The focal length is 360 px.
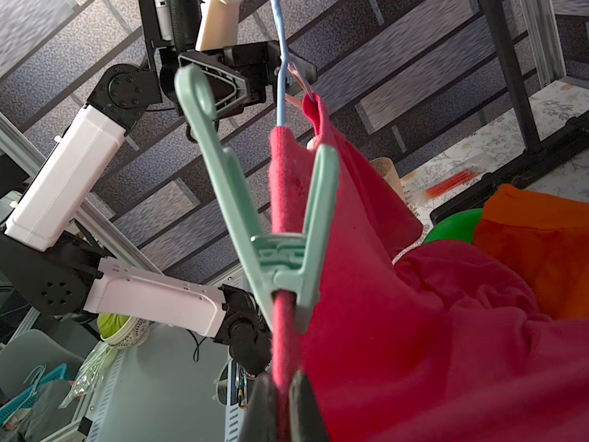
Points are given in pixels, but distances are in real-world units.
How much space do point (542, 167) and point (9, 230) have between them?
0.767m

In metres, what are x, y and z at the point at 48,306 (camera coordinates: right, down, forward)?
(-0.304, 0.097, 0.435)

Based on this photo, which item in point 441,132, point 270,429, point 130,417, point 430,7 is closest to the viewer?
point 270,429

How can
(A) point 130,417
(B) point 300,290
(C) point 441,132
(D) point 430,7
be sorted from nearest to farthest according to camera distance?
(B) point 300,290 < (D) point 430,7 < (A) point 130,417 < (C) point 441,132

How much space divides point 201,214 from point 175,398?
0.363m

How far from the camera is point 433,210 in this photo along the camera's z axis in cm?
64.1

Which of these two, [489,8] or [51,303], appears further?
[489,8]

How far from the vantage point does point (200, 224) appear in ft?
2.826

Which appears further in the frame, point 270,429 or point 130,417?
point 130,417

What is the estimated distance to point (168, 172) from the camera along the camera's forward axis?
781 millimetres

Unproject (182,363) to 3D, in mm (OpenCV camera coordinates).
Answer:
(-245, 286, 790)

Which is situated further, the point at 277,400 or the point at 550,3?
the point at 550,3

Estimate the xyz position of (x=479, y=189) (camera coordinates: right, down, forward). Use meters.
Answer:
(0.309, -0.052, 0.612)

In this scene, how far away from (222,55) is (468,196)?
18.28 inches

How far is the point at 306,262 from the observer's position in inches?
4.20

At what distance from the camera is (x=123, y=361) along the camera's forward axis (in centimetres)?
92.8

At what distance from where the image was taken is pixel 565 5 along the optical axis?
26.44 inches

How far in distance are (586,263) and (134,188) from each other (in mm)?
780

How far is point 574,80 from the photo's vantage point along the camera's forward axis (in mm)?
734

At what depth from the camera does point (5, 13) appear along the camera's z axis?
575mm

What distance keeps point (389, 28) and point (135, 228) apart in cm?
69.9

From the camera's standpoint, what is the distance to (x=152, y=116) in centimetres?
71.4

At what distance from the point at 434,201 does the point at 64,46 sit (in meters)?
0.750
